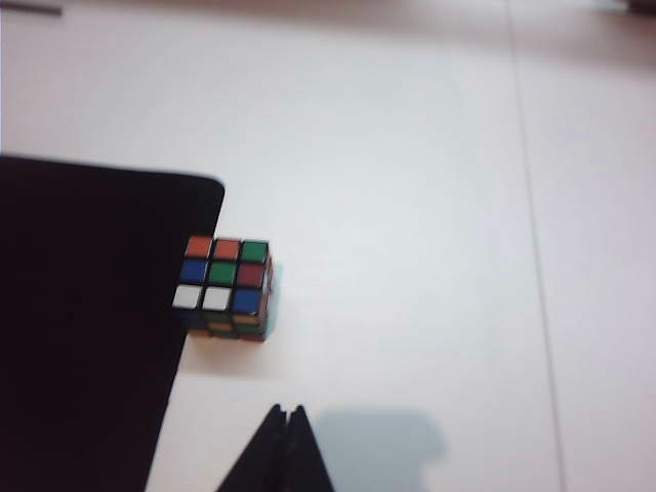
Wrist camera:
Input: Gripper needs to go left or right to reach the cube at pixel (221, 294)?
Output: left
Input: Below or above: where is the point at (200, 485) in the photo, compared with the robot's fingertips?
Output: below
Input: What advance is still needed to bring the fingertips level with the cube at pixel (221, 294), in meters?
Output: 0.182
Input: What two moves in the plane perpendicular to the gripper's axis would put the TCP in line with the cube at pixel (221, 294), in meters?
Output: 0.069 to the left; 0.107 down
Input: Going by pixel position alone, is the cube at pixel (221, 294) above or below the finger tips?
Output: above
